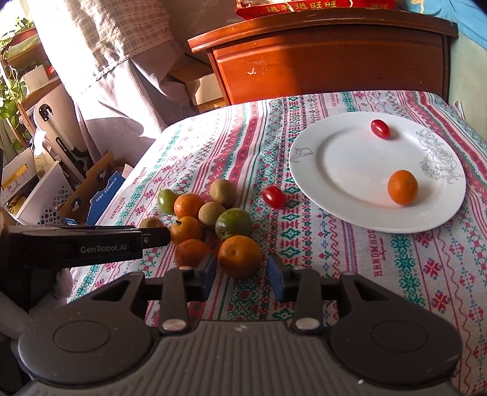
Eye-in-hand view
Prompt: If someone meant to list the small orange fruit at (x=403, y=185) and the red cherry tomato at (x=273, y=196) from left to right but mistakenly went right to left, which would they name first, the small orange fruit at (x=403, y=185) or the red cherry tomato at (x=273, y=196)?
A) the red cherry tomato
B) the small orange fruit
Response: B) the small orange fruit

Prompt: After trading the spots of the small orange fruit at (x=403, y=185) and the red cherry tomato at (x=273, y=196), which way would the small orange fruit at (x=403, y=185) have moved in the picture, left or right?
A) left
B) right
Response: A) left

